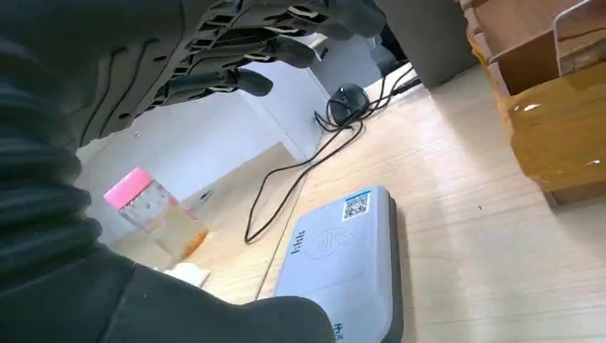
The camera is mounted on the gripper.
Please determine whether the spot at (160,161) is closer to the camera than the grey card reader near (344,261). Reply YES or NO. NO
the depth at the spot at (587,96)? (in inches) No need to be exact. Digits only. 5
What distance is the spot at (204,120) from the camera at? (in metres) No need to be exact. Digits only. 0.60
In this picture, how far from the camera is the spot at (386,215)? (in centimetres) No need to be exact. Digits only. 21
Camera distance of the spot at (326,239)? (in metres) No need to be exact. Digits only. 0.22
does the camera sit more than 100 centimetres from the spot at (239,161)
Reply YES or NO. NO
